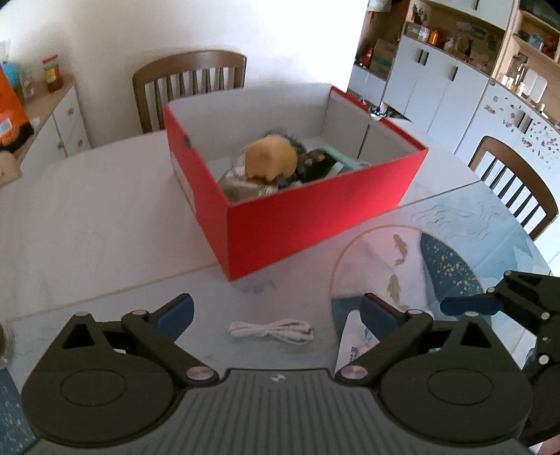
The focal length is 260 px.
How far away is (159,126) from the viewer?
90.5cm

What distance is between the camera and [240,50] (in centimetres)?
88.8

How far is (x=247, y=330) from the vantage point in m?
0.221

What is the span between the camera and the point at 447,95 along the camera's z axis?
5.429ft

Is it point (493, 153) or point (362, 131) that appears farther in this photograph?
point (493, 153)

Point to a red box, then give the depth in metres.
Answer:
(315, 214), 0.246 metres

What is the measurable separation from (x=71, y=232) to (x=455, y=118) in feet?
8.075

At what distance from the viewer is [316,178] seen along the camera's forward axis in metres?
0.351

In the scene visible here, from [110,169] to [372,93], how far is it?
2862 millimetres

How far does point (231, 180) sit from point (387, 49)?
2767 millimetres

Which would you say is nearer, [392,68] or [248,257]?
[248,257]

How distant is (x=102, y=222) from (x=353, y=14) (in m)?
1.330

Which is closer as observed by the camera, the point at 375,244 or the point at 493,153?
the point at 375,244

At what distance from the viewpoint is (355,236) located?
0.323 metres

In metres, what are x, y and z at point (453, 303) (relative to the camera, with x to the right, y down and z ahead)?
(0.155, 0.062, 0.187)

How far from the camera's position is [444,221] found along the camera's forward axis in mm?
371

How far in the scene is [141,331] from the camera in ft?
0.238

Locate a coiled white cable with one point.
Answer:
[271,329]

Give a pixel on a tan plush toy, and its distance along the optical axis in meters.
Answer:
[271,161], 0.260 meters

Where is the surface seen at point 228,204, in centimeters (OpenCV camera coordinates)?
(-3.4, -2.0, 17.9)
